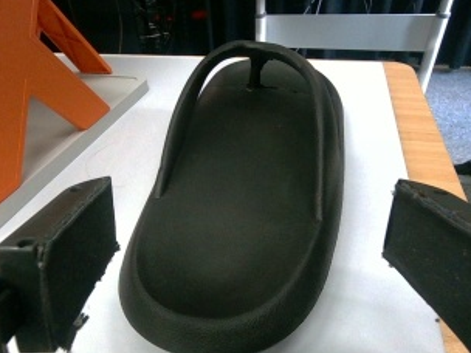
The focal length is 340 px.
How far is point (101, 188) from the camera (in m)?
0.09
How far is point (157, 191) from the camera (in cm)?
17.6
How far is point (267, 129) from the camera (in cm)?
23.0
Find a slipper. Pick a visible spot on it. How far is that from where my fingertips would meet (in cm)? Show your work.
Where the fingertips would meet: at (242, 200), depth ~ 11.2 cm
Slipper: at (226, 260), depth ~ 14.4 cm
Ahead = object depth - fingertip depth = 14.4 - 11.2 = 3.2 cm
Right of the fingertips ~ -0.4 cm
Down from the fingertips ~ 2.8 cm
Total distance = sqrt(ahead**2 + right**2 + down**2) = sqrt(3.2**2 + (-0.4)**2 + 2.8**2) = 4.3 cm
